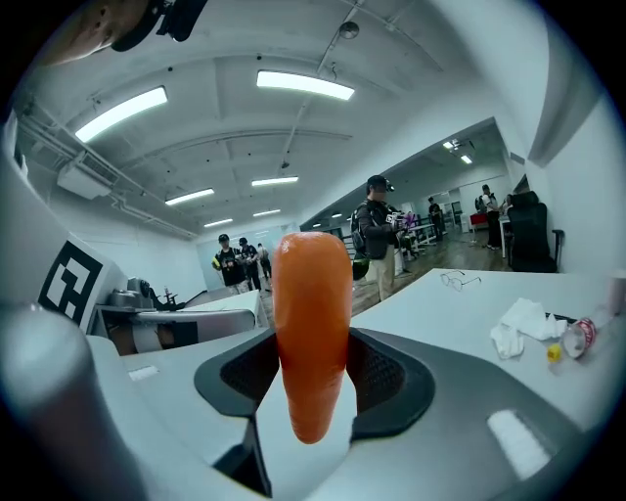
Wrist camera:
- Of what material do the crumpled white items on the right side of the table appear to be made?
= They appear to be made of tissue paper.
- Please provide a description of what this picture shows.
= A gripper with dark fingers holds an orange carrot above a white table in a large room where several people are standing in the background.
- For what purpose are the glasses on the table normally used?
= Improving or correcting eyesight
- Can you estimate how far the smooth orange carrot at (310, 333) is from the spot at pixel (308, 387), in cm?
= 5
